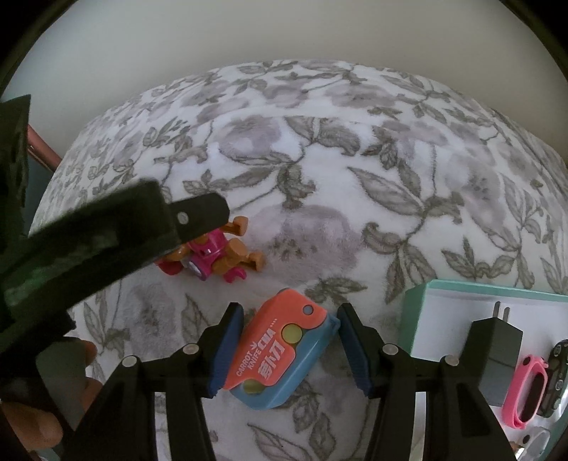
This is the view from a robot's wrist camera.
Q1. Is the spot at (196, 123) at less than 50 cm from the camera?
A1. Yep

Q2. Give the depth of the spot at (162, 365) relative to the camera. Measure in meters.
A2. 0.062 m, roughly.

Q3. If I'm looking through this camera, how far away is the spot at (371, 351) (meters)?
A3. Maybe 0.071 m.

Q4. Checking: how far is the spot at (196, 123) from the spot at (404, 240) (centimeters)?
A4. They're about 24.2 cm apart.

